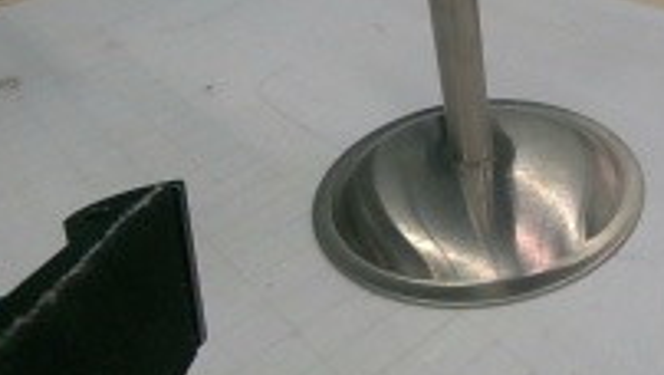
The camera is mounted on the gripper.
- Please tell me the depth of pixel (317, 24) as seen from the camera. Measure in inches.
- 20.0 inches.
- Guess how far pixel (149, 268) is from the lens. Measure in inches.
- 3.3 inches.
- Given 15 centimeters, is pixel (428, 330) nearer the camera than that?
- No.
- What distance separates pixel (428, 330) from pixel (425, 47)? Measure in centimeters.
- 23.4 centimeters.
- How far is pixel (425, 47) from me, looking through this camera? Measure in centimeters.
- 44.1 centimeters.
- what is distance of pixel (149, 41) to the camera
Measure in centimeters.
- 54.1 centimeters.
